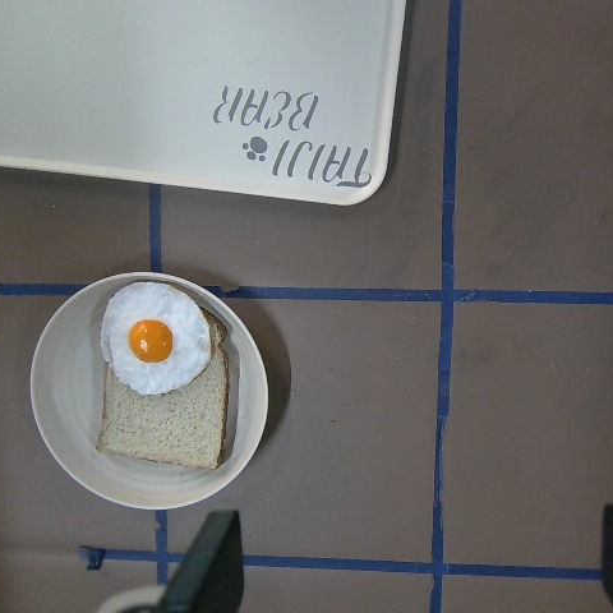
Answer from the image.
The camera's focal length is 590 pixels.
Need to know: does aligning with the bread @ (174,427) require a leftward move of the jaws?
Yes.

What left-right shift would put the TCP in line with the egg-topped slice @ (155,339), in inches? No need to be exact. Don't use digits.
Left seven inches.

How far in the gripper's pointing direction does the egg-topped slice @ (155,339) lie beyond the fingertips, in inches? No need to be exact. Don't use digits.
Twelve inches.

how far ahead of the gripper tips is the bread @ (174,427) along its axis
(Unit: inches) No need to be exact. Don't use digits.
Thirteen inches.

